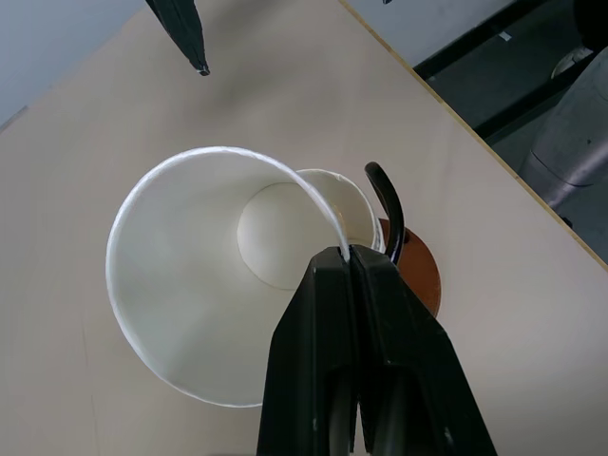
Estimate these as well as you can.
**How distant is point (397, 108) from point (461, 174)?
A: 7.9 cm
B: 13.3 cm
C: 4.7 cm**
A: 7.9 cm

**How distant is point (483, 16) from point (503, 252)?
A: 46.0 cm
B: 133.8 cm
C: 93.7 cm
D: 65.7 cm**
C: 93.7 cm

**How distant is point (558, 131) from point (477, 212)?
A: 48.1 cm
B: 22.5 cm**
B: 22.5 cm

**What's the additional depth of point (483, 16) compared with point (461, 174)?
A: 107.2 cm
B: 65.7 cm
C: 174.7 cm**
B: 65.7 cm

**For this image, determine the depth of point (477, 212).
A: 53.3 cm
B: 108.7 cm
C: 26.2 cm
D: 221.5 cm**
C: 26.2 cm

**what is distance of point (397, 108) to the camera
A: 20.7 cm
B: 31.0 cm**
B: 31.0 cm

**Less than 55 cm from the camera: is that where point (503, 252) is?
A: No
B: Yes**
B: Yes

